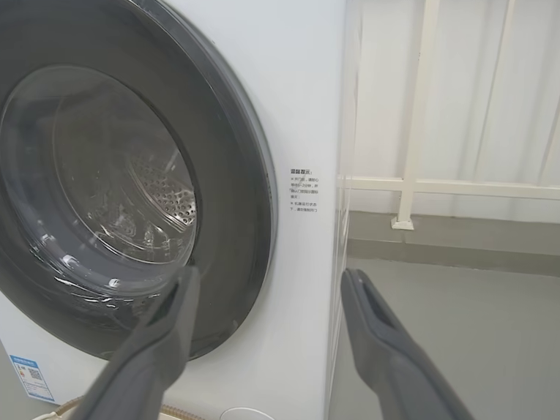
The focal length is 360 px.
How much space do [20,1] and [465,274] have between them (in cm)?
116.3

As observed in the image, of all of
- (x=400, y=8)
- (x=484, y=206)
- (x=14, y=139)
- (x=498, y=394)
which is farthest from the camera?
(x=484, y=206)

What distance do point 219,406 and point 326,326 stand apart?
23.5 cm

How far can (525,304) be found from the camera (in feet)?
3.133

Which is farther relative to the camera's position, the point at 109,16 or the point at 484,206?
the point at 484,206

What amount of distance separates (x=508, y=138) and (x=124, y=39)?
113.6 cm

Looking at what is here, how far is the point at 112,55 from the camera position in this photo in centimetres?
34.6

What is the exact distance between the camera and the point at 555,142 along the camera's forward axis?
1.041 metres

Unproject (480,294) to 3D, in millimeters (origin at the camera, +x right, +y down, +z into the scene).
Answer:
(540, 230, 997)

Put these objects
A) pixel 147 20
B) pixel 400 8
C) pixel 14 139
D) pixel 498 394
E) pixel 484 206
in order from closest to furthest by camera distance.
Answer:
pixel 147 20, pixel 14 139, pixel 498 394, pixel 400 8, pixel 484 206

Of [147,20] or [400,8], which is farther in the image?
[400,8]

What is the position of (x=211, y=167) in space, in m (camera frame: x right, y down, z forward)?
(-0.068, -0.041, 0.356)

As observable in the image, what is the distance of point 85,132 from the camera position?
0.452 metres

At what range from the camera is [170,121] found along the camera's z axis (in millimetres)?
359

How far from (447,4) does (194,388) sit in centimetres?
113.7

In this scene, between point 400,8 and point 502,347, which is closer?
point 502,347

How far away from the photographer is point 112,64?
1.157ft

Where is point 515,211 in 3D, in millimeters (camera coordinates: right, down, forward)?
(790, 5, 1251)

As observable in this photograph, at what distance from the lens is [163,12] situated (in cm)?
30.9

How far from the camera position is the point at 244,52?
1.107ft

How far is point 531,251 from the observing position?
3.553ft

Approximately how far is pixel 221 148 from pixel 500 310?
0.909 meters

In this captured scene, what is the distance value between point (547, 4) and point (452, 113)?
344mm
